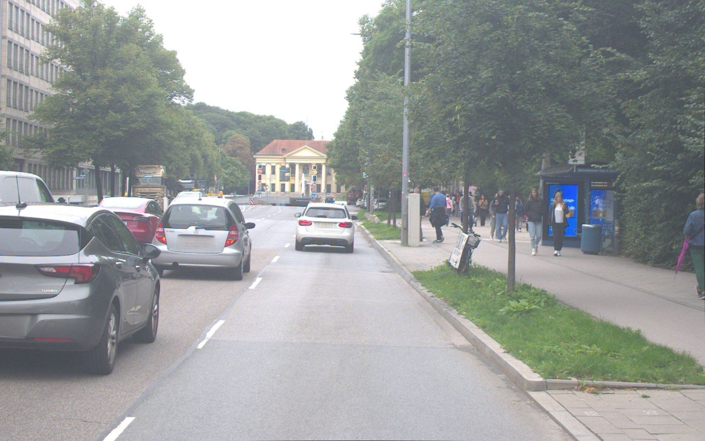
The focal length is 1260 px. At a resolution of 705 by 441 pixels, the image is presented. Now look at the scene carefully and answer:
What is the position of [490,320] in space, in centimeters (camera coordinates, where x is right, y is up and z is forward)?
(178, -131, 1594)

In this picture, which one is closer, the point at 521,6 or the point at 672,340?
the point at 672,340

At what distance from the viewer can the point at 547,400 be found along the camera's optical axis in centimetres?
1014

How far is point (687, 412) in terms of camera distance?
9.48m

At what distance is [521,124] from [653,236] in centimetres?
1272

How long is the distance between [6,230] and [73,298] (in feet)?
2.41

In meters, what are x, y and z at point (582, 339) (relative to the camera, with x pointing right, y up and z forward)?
(2.64, -1.39, 14.27)

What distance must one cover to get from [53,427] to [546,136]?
1213cm

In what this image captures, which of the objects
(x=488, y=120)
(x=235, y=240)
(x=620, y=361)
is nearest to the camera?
(x=620, y=361)

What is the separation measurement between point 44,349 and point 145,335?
9.97ft

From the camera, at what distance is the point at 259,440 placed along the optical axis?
8.18 metres

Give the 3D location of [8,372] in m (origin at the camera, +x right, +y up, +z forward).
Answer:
(-2.71, -1.24, 10.00)

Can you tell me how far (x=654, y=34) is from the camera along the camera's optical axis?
34167 mm

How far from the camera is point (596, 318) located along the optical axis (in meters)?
15.9

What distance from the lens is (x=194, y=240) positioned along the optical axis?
2327 cm

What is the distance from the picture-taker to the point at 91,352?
32.2ft

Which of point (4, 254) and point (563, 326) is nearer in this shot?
point (4, 254)

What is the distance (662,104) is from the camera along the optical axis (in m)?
32.0

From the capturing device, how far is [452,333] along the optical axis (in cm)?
1542

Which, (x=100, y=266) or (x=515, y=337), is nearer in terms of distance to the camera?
(x=100, y=266)

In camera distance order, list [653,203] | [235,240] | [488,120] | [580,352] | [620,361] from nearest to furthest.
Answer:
[620,361] < [580,352] < [488,120] < [235,240] < [653,203]

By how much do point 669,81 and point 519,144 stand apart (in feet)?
36.7

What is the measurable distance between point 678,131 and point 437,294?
31.4 feet
